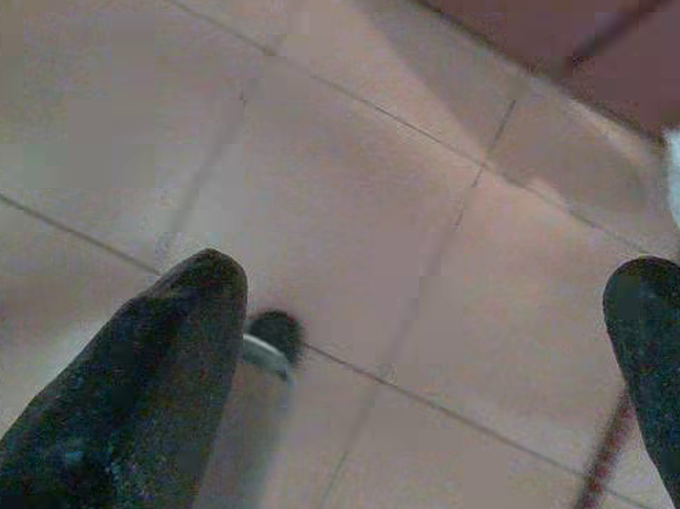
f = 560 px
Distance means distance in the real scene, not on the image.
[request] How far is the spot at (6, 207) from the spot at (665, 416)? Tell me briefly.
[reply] Straight line: 0.689 m.
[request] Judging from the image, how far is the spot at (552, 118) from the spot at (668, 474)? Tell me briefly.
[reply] ~0.684 m
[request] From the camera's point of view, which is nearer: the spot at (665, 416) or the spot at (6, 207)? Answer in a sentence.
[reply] The spot at (665, 416) is nearer.
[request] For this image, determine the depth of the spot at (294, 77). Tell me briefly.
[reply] Looks like 0.659 m.
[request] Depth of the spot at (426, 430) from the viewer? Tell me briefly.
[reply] 0.669 m or so.
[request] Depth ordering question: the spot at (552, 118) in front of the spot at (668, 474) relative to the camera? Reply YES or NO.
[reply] NO
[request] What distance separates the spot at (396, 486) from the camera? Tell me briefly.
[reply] 0.664 m.
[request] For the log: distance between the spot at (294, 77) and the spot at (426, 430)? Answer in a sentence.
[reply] They're about 0.451 m apart.
